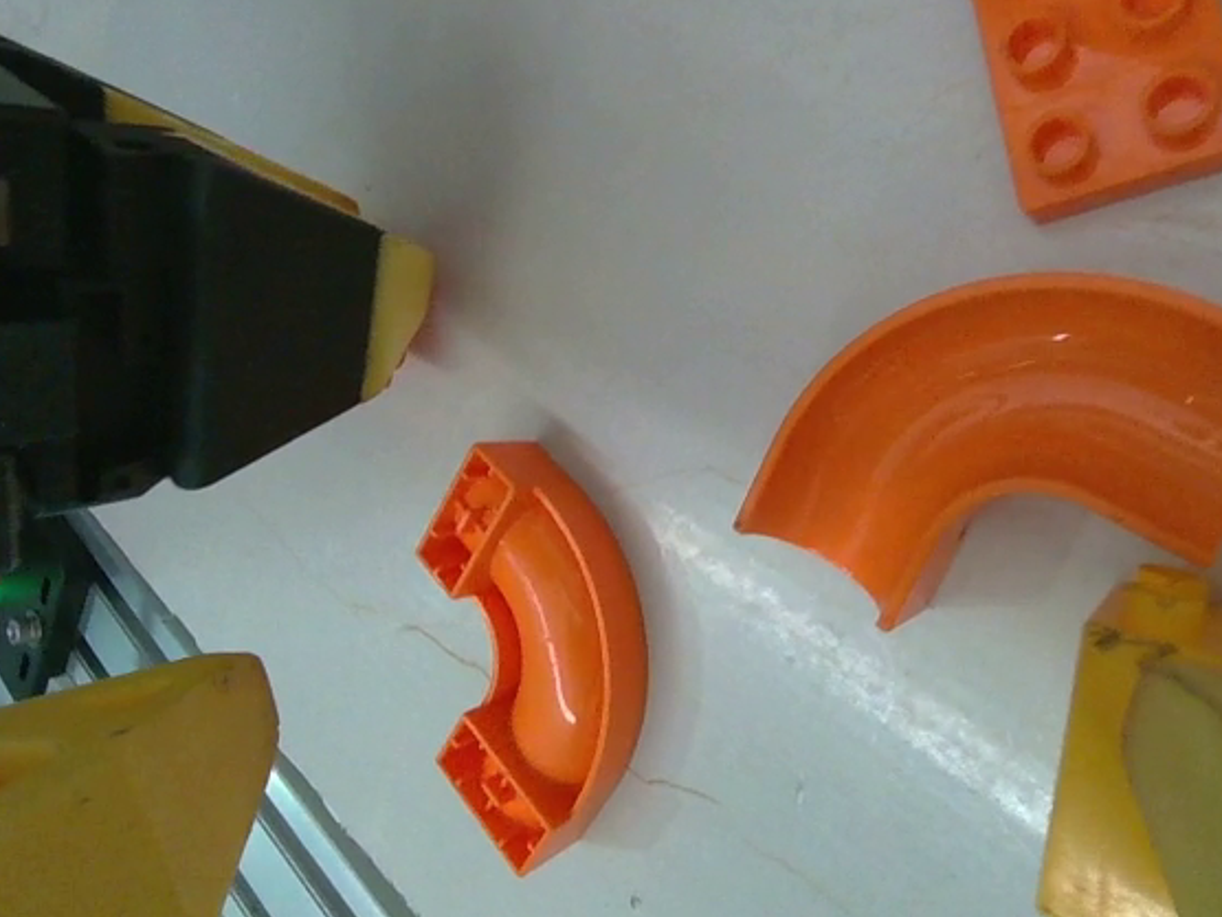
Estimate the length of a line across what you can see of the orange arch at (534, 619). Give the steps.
Actual span ~ 8.5 cm
Edge pixels: (516, 442), (558, 849)
Apparent span = sqrt((558 - 516)**2 + (849 - 442)**2) = 409 px
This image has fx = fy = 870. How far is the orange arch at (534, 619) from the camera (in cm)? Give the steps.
Depth = focal length * actual span / apparent span = 870 * 8.5 / 409 = 18.1 cm
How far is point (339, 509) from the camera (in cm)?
23.8
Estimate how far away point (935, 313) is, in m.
0.131
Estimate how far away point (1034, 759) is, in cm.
13.8
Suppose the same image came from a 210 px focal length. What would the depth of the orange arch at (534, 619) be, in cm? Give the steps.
Depth = focal length * actual span / apparent span = 210 * 8.5 / 409 = 4.4 cm
